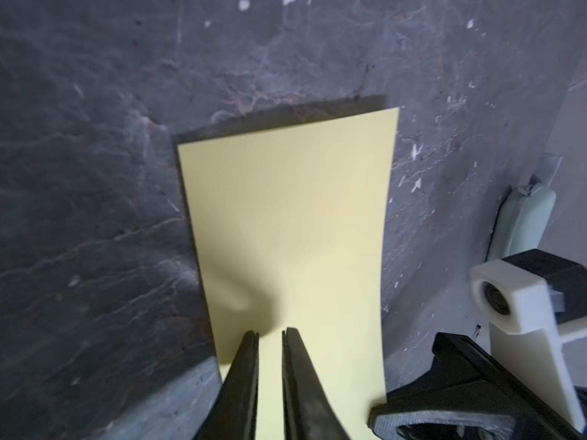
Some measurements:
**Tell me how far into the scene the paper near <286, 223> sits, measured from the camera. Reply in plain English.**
Along the camera's viewing axis, the paper near <286, 223> is 9.5 centimetres out.

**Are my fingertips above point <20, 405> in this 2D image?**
Yes.

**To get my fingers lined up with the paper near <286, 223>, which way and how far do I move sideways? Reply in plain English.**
To be in line with the paper near <286, 223>, the fingertips should slide 0.7 centimetres to the right.

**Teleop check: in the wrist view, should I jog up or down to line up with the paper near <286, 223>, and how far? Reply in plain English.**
In the wrist view, the vertical jog that puts the tool tip in line with the paper near <286, 223> is 3.9 centimetres up.

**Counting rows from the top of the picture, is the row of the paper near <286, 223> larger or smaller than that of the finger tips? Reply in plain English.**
The row number is smaller for the paper near <286, 223>.

